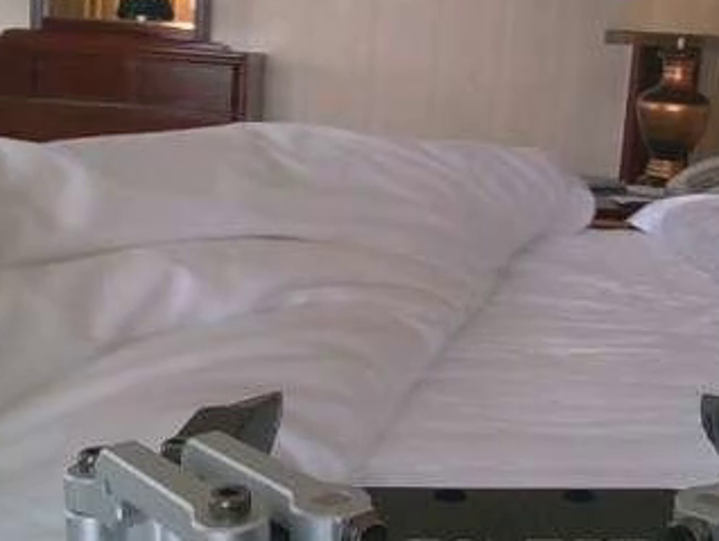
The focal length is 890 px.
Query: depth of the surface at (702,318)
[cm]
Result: 127.0 cm
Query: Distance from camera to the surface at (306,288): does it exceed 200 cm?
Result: no
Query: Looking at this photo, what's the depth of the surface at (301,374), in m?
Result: 0.644 m
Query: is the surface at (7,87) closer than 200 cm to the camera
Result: no
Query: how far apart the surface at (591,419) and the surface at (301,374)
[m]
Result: 0.383 m
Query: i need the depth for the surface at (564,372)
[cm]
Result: 103.2 cm
